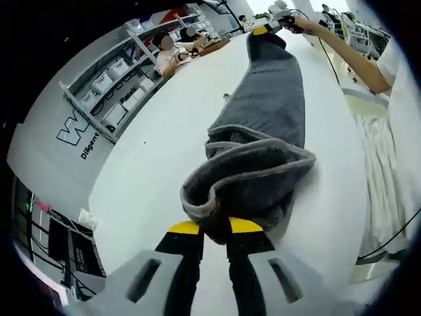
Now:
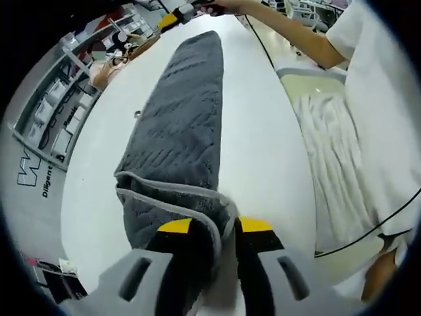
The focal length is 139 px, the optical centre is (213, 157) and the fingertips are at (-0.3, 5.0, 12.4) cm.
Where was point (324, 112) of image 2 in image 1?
[372, 127]
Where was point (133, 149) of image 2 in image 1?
[226, 118]
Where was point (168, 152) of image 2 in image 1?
[263, 123]
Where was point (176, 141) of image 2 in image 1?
[270, 117]
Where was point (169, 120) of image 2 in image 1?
[262, 103]
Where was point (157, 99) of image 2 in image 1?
[247, 87]
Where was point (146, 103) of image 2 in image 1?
[237, 88]
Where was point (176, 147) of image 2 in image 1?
[271, 121]
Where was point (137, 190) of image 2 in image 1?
[240, 142]
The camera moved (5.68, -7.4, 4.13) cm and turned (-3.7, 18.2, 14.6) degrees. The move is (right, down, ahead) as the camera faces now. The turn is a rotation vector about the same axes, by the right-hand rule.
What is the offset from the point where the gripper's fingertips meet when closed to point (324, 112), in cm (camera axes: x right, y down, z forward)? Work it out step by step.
Same point in image 1: (372, 127)
Lens distortion: too large to triangulate
Depth by eye ≈ 19.1 cm
Right of the camera ≈ 21.3 cm
Down from the camera ≈ -8.7 cm
From the fingertips = (right, down, depth) − fingertips = (21.3, -8.7, 19.1) − (-0.3, 5.0, 12.4) = (21.6, -13.7, 6.7) cm
Is that point where the fingertips would close? no
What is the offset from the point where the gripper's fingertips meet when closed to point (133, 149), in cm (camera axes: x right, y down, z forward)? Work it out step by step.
Same point in image 1: (226, 118)
Lens distortion: large, but it has little effect on this depth
Without the rotation = (226, 118) rotated by (3.7, -18.2, -14.6) degrees = (169, 110)
Disparity in y = 110 − 149 = -39 px
Pixels from centre = 110 − 157 = -47 px
Depth = (focal length × move down − pixels from centre × move ahead) / disparity = (139 × (-7.4) − (-47) × 4.13) / (-39) = (-1028.6 − (-194.11)) / (-39) = -834.49 / (-39) = 21.4 cm
Right of the camera ≈ -13.8 cm
Down from the camera ≈ -1.5 cm
From the fingertips = (right, down, depth) − fingertips = (-13.8, -1.5, 21.4) − (-0.3, 5.0, 12.4) = (-13.5, -6.5, 9.0) cm
Is that point where the fingertips would close? no
